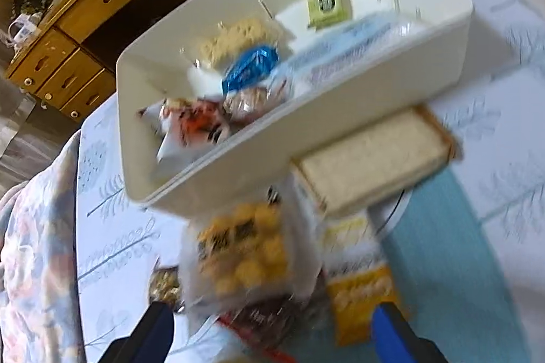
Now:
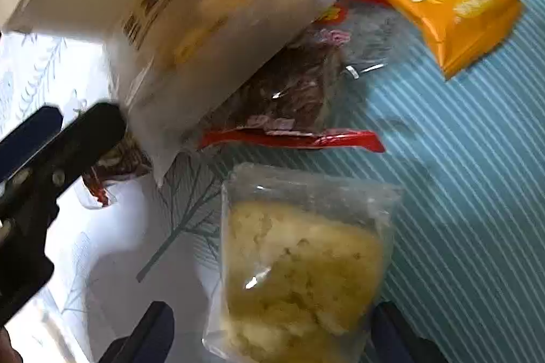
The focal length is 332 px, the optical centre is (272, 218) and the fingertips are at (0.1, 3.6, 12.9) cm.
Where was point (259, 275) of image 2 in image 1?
out of view
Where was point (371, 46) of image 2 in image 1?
[312, 316]
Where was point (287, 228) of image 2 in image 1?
out of view
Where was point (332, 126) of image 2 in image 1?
[278, 346]
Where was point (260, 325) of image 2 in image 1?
out of view
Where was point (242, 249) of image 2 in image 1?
out of view
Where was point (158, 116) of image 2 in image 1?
[198, 308]
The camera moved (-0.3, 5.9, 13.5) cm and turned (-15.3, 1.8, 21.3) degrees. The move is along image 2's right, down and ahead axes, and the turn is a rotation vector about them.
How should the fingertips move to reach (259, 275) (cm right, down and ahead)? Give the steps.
In image 1: out of view, so can't triangulate
Depth: about 12.0 cm
Right of the camera = (x - centre x) * depth / focal length = (259 - 272) * 12.0 / 332 = -0.5 cm
Down from the camera = (y - centre y) * depth / focal length = (275 - 218) * 12.0 / 332 = 2.1 cm
From the fingertips = (right, down, depth) - fingertips = (-0.5, 2.1, 12.0) - (0.1, 3.6, 12.9) = (-0.6, -1.5, -0.9) cm
Between the fingers? maybe
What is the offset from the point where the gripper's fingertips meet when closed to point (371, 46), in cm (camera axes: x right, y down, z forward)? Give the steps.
In image 1: (312, 316)
Lens distortion: too large to triangulate
Depth: about 12.1 cm
Right of the camera: about 4.1 cm
Down from the camera: about -7.2 cm
From the fingertips = (right, down, depth) - fingertips = (4.1, -7.2, 12.1) - (0.1, 3.6, 12.9) = (4.0, -10.8, -0.8) cm
Between the fingers? no
